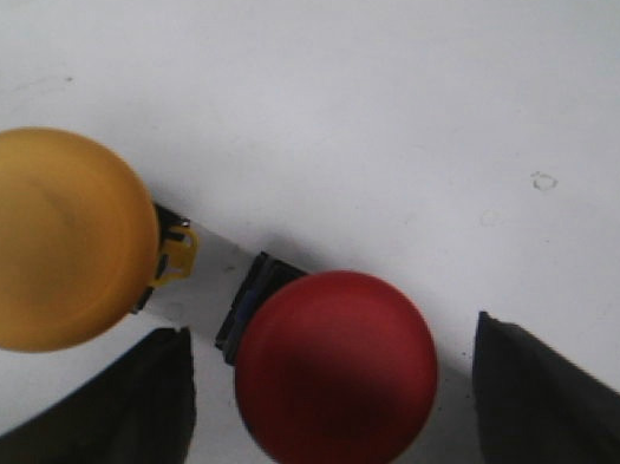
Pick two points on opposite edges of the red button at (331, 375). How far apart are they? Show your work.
Real span ≈ 3.8 cm
Edges: (235, 375), (436, 375)
Apparent span = 436 − 235 = 201 px
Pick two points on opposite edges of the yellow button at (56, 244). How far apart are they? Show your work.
Real span ≈ 3.7 cm
Edges: (56, 130), (56, 348)
Apparent span = 348 − 130 = 218 px
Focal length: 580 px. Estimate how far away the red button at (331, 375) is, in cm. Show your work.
Depth = focal length × real span ÷ apparent span = 580 × 3.8 ÷ 201 = 11.0 cm
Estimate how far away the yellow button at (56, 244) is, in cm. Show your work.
Depth = focal length × real span ÷ apparent span = 580 × 3.7 ÷ 218 = 9.8 cm
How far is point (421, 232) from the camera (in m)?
0.191
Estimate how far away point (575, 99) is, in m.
0.203
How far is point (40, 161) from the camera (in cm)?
9.8
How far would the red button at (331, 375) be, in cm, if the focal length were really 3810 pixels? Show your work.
Depth = focal length × real span ÷ apparent span = 3810 × 3.8 ÷ 201 = 72.0 cm
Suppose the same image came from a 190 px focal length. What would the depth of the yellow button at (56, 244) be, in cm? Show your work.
Depth = focal length × real span ÷ apparent span = 190 × 3.7 ÷ 218 = 3.2 cm
